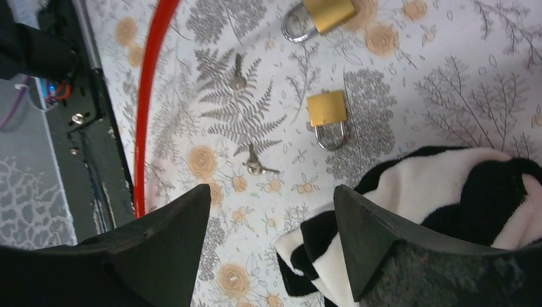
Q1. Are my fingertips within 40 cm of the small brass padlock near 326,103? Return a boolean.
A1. True

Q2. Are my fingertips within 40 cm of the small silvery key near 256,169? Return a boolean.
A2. True

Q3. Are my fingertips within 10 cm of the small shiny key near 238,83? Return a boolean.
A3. False

